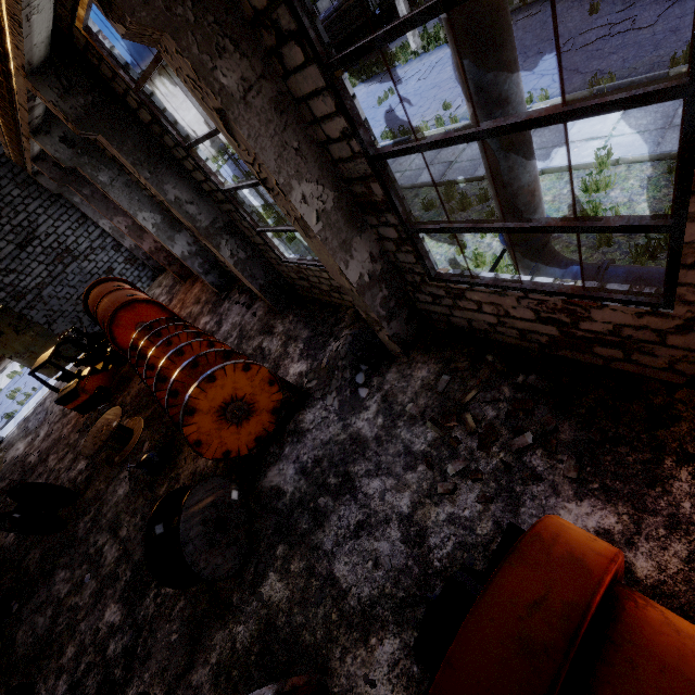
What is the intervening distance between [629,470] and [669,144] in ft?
22.5

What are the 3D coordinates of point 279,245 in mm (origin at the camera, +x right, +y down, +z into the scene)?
(-1672, -2502, 8562)

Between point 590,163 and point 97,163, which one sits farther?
point 97,163

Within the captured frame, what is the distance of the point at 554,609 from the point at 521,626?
0.71 feet

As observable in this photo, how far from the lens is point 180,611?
603 cm

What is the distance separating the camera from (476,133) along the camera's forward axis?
3096 mm

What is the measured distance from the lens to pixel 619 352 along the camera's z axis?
4273mm

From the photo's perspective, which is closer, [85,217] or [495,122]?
[495,122]

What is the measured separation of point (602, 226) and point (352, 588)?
516cm

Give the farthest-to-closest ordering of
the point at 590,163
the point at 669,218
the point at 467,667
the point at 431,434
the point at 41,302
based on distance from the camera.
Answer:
the point at 41,302, the point at 590,163, the point at 431,434, the point at 669,218, the point at 467,667

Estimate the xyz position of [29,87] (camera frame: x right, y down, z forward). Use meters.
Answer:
(-5.34, -4.37, 5.84)

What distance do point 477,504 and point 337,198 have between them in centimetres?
449

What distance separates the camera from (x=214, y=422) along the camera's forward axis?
627 cm

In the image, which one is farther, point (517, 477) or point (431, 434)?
point (431, 434)

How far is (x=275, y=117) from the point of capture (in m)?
3.91

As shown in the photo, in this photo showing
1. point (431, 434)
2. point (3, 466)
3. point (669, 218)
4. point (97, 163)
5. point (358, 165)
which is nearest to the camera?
point (669, 218)

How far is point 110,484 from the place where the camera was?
958cm

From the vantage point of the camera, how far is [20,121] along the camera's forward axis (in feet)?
27.5

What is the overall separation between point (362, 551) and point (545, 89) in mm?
12488

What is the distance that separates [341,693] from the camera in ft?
13.7

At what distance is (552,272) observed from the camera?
532 centimetres

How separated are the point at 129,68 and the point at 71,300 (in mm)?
15514

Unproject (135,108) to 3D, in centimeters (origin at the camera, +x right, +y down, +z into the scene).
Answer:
(-396, -447, 649)
